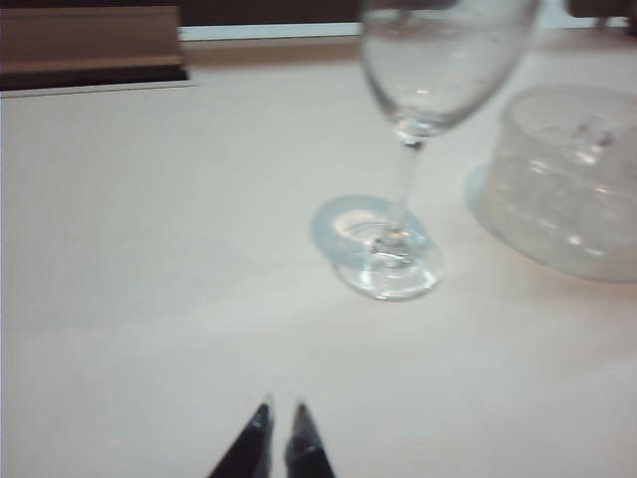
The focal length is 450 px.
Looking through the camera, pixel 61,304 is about 9.9 in away.
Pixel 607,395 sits 9.0 in from the camera.
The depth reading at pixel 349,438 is 8.0 in.
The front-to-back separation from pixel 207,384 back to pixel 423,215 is 4.6 in.
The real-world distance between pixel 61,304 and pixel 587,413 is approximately 11.0 in.
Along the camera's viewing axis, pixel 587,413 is 8.7 in out.
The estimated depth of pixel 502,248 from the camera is 12.3 in.
